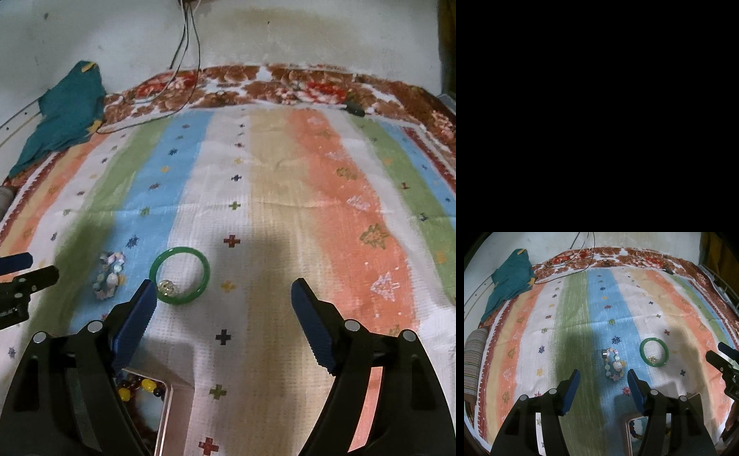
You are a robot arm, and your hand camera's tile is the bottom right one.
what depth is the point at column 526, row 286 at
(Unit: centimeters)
42cm

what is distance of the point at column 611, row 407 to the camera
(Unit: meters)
0.17m

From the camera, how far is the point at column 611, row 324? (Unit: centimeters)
27cm

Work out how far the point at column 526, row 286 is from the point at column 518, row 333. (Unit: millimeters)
379mm

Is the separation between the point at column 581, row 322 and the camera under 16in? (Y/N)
Y

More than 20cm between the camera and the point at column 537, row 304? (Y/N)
Y

